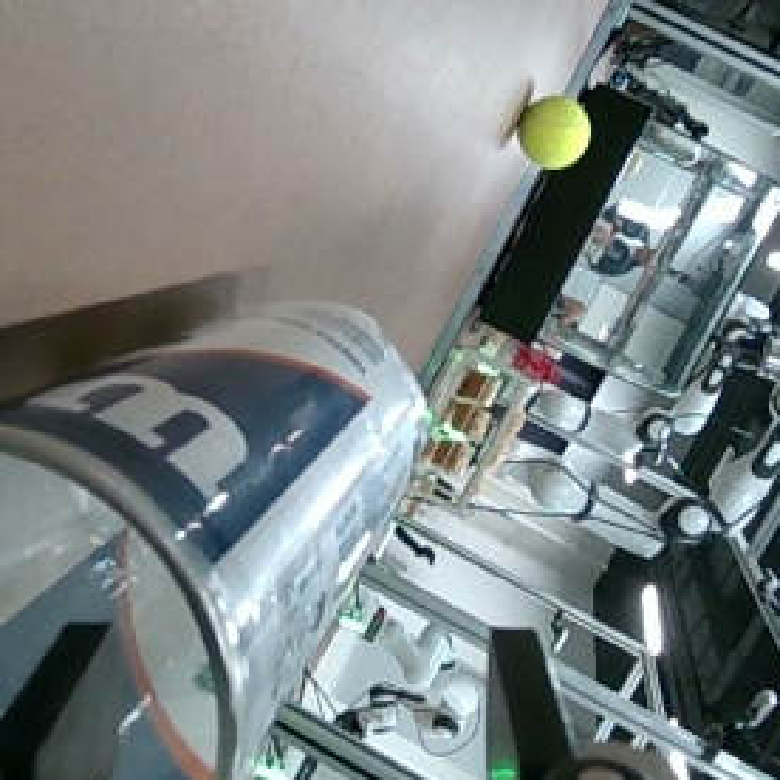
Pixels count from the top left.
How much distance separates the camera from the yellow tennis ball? The range from the camera to the yellow tennis ball is 1009 mm.
